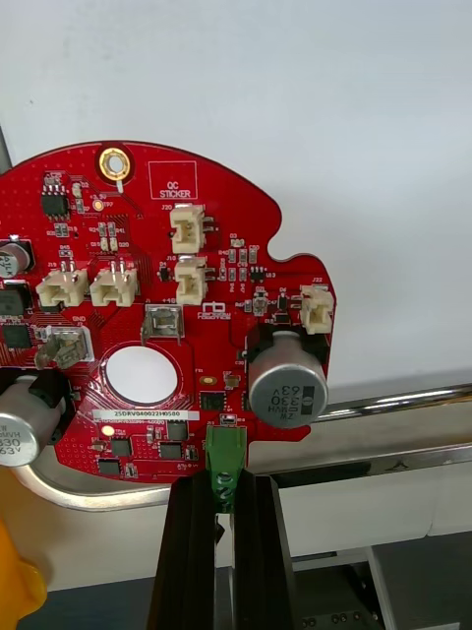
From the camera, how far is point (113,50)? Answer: about 0.139 m
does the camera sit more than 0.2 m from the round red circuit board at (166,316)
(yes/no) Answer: no
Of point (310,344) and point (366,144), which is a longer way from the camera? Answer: point (366,144)
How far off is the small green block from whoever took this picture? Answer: about 0.103 m
